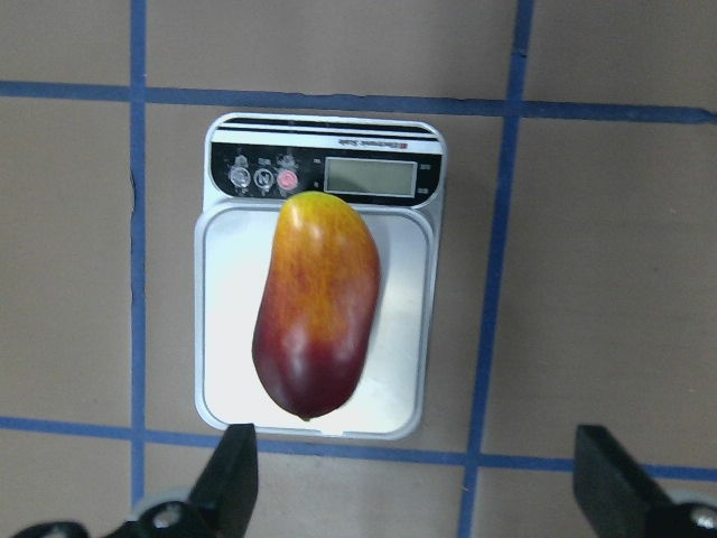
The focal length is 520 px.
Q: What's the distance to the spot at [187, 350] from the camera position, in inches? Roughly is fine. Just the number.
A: 14
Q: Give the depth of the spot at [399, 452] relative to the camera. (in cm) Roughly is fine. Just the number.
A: 38
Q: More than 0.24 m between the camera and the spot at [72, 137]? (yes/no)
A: yes
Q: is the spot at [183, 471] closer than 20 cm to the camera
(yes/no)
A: no
